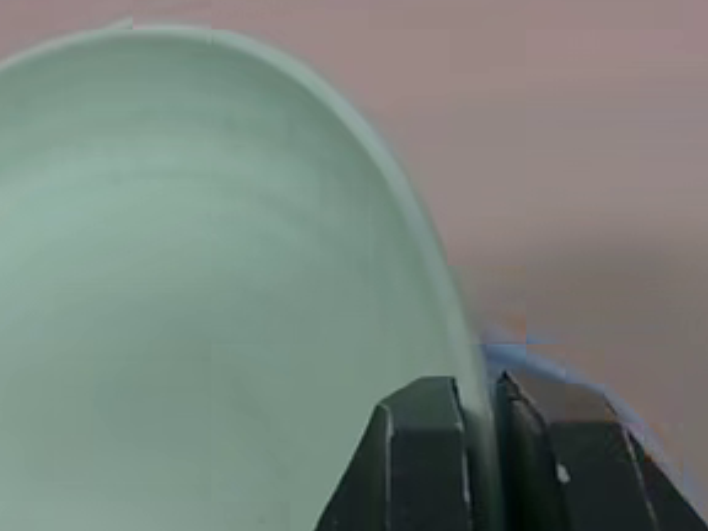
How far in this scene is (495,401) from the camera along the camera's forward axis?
0.299 ft

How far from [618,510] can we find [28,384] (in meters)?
0.126

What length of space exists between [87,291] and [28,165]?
0.111 feet

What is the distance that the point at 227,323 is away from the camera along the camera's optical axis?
14.6 cm

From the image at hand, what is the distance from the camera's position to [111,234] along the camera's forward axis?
0.170 m

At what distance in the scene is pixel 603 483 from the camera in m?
0.074

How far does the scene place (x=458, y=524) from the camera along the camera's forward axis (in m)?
0.070

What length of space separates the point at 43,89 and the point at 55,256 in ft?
0.104

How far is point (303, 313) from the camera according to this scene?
0.136 metres

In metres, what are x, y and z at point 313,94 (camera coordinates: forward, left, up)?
(0.150, 0.006, 0.026)

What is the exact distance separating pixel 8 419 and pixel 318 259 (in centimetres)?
7.1

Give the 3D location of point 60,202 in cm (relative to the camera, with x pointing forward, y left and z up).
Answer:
(18.2, 5.5, 1.2)

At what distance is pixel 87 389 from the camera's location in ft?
0.527

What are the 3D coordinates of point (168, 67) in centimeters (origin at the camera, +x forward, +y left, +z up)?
(16.7, 3.2, 3.4)

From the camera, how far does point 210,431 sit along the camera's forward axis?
0.460 feet

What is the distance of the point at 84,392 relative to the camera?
16.1 centimetres

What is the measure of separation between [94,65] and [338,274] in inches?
2.83
